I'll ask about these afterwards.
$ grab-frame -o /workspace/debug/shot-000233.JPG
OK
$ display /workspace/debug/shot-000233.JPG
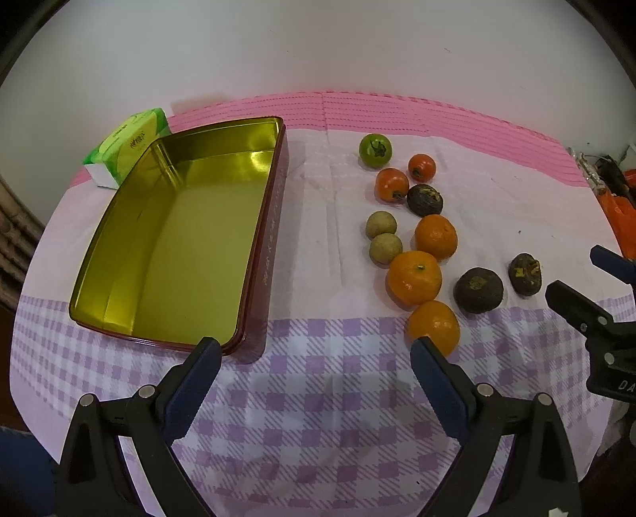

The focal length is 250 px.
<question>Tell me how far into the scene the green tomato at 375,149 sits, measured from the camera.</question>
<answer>~22.7 centimeters</answer>
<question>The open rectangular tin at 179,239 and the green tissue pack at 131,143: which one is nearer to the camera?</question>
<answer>the open rectangular tin</answer>
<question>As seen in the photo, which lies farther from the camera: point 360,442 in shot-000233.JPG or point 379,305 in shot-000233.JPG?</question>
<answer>point 379,305 in shot-000233.JPG</answer>
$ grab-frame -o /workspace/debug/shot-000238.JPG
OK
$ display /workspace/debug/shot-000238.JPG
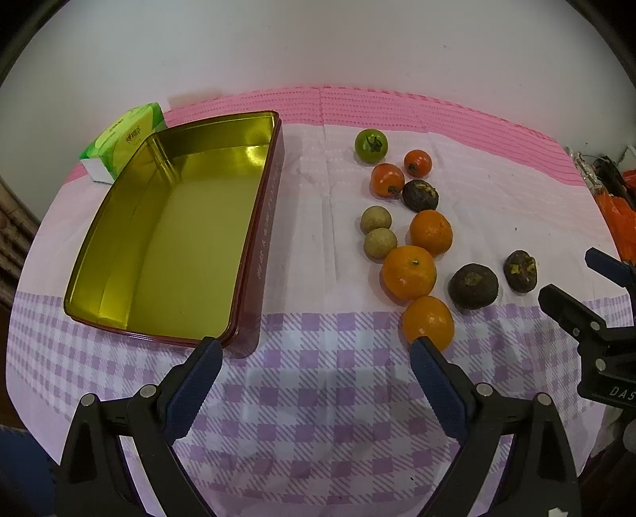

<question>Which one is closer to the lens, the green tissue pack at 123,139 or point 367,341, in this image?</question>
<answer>point 367,341</answer>
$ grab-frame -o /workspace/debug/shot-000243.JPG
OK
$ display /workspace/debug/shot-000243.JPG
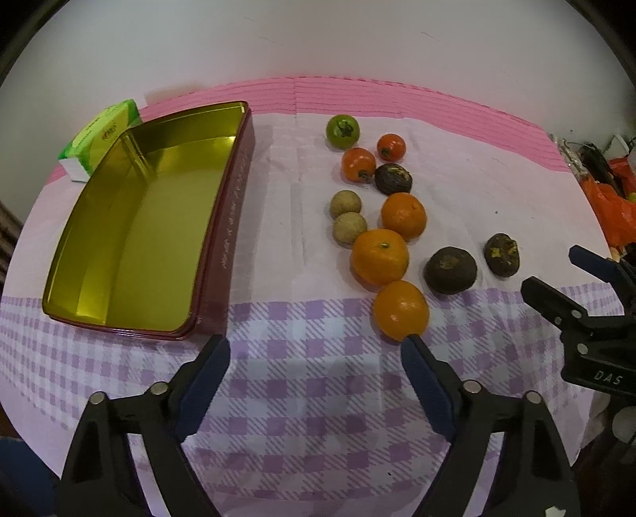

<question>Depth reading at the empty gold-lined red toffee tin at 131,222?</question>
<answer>~19.8 centimeters</answer>
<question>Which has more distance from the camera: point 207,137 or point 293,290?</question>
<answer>point 207,137</answer>
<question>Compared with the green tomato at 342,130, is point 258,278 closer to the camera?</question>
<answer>yes</answer>
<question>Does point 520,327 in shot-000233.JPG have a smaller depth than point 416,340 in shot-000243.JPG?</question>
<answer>no</answer>
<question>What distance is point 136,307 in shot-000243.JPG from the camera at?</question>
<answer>~16.4 centimeters</answer>
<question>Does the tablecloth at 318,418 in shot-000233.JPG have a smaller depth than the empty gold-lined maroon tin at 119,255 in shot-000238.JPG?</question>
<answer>yes</answer>
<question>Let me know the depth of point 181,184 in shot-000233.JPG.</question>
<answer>~25.1 centimeters</answer>
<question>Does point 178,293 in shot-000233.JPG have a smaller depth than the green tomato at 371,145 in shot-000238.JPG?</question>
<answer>yes</answer>
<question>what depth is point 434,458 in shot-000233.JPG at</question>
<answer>~11.6 centimeters</answer>
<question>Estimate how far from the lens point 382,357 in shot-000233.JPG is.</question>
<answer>~15.9 centimeters</answer>
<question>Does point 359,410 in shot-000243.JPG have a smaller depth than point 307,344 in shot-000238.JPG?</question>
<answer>yes</answer>
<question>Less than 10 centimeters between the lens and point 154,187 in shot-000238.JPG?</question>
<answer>no</answer>
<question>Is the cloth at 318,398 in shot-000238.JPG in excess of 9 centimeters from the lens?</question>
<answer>yes</answer>
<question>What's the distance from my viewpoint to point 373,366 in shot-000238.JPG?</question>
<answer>~15.6 centimeters</answer>
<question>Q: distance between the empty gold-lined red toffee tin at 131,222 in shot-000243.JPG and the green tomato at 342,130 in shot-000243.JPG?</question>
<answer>~23.7 centimeters</answer>
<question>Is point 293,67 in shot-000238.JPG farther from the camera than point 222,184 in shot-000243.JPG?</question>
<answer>yes</answer>
